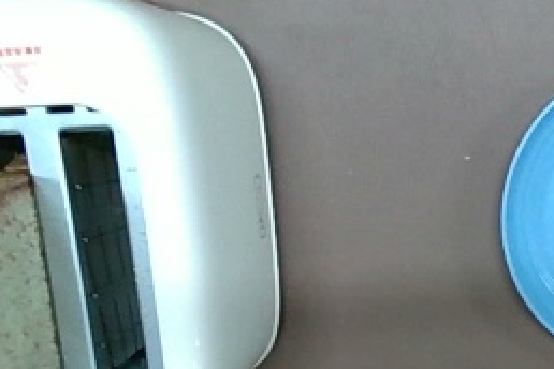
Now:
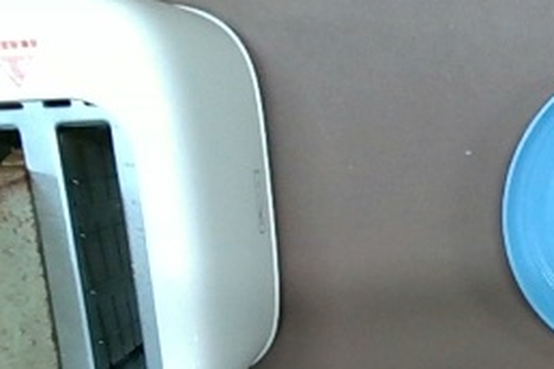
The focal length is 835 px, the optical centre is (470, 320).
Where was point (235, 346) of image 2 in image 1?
[236, 349]
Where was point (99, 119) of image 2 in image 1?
[102, 124]
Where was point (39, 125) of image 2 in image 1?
[43, 130]
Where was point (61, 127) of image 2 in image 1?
[64, 133]
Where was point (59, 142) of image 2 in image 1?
[62, 147]
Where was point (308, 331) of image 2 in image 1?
[308, 335]
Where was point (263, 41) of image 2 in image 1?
[263, 47]
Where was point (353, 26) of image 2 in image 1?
[353, 33]
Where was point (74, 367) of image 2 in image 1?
out of view
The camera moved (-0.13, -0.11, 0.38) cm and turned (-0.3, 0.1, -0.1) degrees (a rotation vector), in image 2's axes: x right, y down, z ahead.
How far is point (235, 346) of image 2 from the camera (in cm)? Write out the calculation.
Match in image 1: (236, 349)
Lens distortion: small
Corrected for the turn = (236, 349) rotated by (0.3, -0.1, 0.1) degrees = (234, 344)
Disparity in y = 344 - 346 = -2 px, too small to triangulate
Estimated depth ≈ 44.6 cm
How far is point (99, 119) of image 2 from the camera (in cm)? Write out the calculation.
Match in image 1: (102, 124)
Lens distortion: small
Corrected for the turn = (102, 124) rotated by (0.3, -0.1, 0.1) degrees = (100, 119)
Disparity in x = 100 - 99 = 1 px, too small to triangulate
Estimated depth ≈ 37.2 cm
